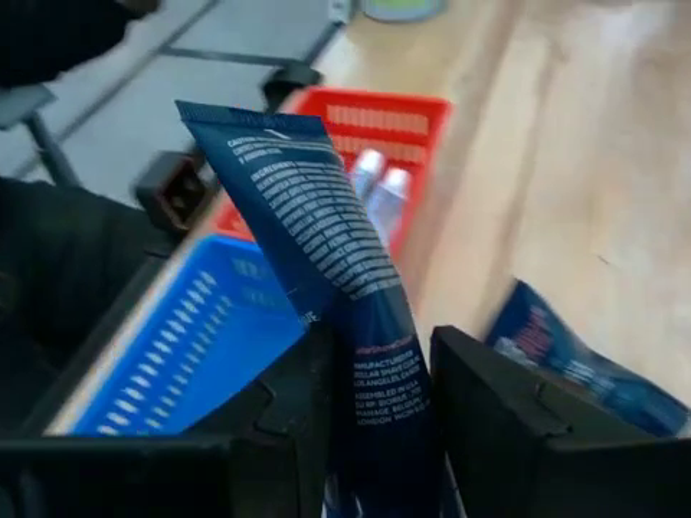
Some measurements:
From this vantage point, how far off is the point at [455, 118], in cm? ~39.8 centimeters
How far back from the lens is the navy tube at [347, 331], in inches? ~3.5 inches
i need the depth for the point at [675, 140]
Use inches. ~13.8 inches
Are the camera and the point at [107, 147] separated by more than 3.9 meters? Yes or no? No
